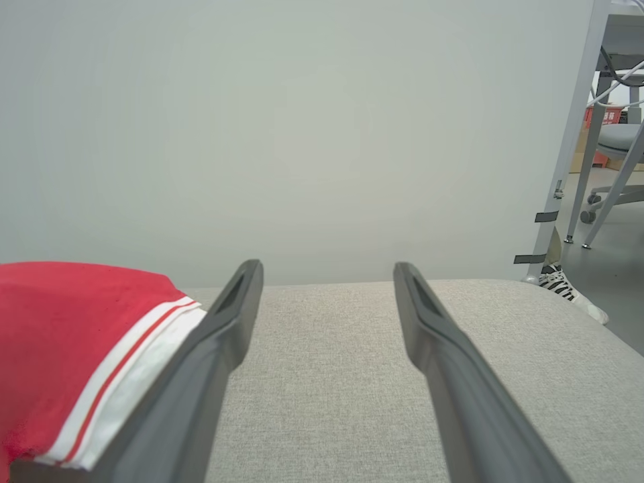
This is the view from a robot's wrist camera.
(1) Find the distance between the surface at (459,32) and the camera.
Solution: Around 0.519 meters.
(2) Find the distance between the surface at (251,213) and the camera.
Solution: Around 0.648 meters.
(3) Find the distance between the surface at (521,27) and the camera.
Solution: Around 0.515 meters.
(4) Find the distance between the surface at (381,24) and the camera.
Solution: Around 0.516 meters.
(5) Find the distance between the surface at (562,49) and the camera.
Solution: Around 0.526 meters.
